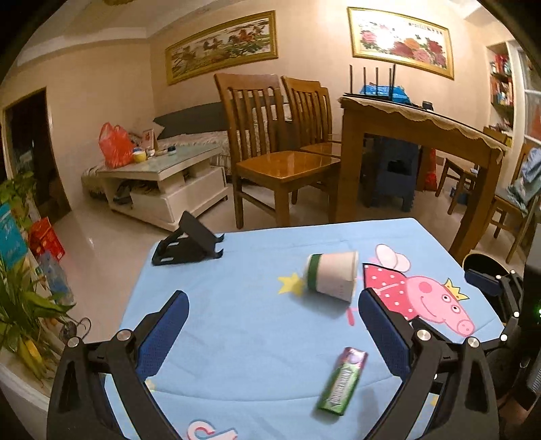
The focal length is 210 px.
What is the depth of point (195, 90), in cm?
230.8
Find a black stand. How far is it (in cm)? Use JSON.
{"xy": [173, 249], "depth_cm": 37.4}
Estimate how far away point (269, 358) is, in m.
0.212
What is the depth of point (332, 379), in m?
0.174
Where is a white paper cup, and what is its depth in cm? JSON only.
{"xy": [329, 274], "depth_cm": 25.5}
